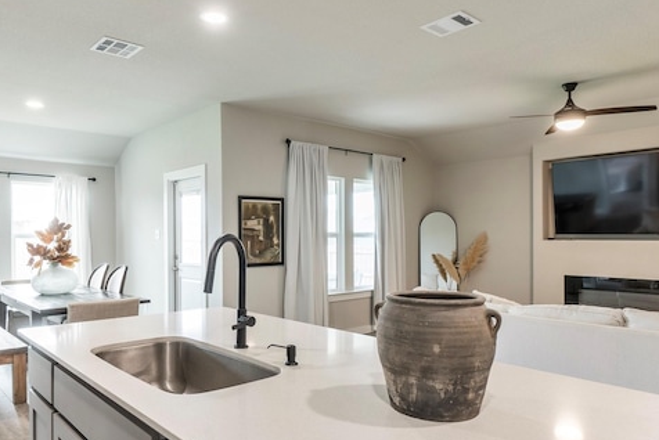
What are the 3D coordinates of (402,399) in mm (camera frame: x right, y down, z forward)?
(168, 422, 1133)

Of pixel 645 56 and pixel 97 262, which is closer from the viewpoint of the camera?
pixel 645 56

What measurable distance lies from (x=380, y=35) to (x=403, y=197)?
12.3 feet

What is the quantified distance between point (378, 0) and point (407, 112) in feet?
8.86

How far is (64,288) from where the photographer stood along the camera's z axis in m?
4.36

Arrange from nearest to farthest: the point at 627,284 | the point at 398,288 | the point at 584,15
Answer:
the point at 584,15
the point at 627,284
the point at 398,288

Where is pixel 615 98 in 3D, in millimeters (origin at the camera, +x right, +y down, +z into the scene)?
(2817, -1195, 5036)

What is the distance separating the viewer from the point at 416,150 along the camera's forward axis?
23.3 feet

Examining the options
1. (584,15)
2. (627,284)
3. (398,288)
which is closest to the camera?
(584,15)

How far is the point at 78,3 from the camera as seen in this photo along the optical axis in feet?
8.74

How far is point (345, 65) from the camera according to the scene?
3.85 m

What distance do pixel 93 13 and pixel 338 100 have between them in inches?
99.5

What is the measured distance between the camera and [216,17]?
292 cm

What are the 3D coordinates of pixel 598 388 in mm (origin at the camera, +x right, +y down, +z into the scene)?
(752, 474, 1397)

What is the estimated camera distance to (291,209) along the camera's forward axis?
207 inches

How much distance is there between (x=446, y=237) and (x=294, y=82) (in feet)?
12.6

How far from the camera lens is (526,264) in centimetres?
658

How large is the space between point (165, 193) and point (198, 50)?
8.37ft

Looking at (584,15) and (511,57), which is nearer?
(584,15)

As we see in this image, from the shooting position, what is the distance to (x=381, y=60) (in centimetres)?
375

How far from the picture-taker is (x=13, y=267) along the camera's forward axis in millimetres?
6039

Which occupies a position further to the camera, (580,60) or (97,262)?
(97,262)

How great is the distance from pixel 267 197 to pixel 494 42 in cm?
263
